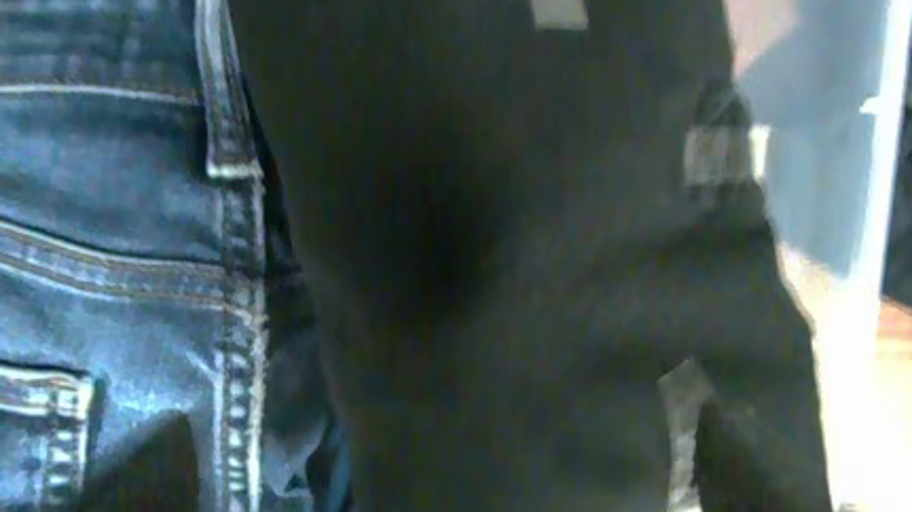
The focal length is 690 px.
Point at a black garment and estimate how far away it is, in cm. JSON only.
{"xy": [530, 269], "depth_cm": 15.0}
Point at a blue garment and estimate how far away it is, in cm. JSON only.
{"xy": [22, 286], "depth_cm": 17.6}
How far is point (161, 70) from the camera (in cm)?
18.0
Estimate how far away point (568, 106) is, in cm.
15.5
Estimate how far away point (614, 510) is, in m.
0.153
